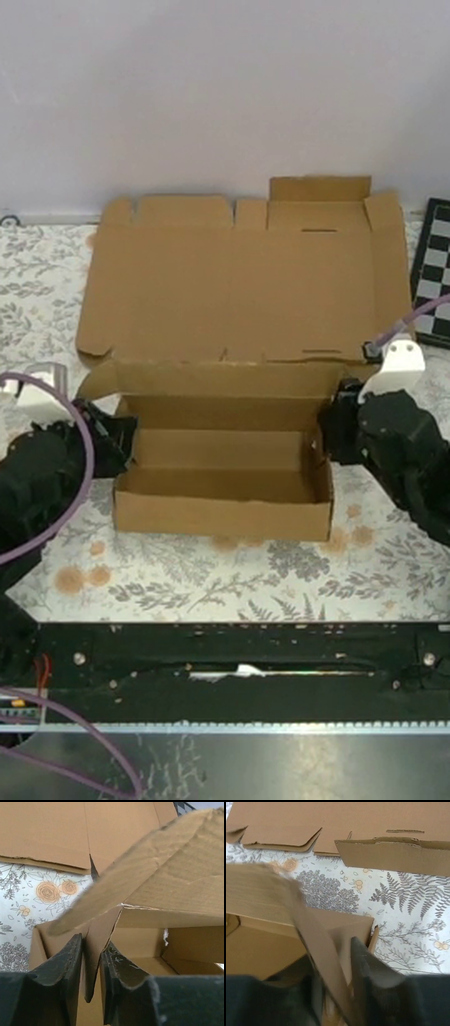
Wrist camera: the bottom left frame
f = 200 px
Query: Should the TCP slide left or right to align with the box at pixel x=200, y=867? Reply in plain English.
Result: Relative to the gripper, the box at pixel x=200, y=867 is on the right.
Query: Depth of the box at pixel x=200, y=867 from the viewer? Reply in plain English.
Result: As far as I can tell, the box at pixel x=200, y=867 is 4.1 inches from the camera.
